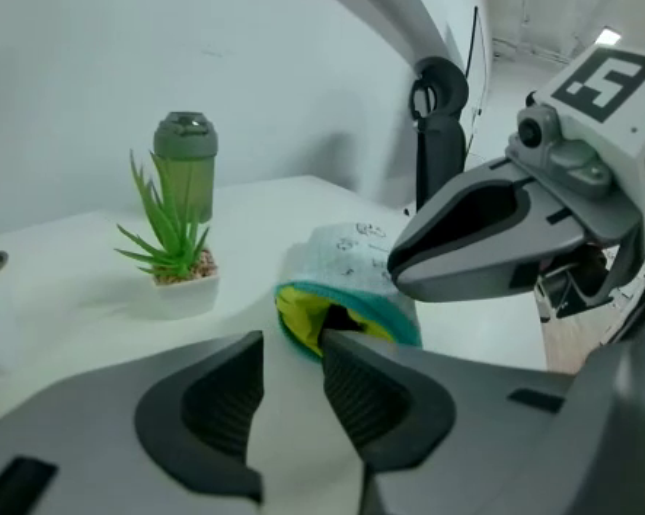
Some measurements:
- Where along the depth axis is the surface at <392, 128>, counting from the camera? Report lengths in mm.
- Maybe 1041 mm.
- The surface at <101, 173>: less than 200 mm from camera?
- no
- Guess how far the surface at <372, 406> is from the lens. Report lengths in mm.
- 78 mm from the camera.
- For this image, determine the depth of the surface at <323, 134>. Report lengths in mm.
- Maybe 699 mm.
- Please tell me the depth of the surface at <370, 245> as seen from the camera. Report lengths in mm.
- 206 mm.
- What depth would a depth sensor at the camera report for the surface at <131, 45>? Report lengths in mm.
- About 190 mm.
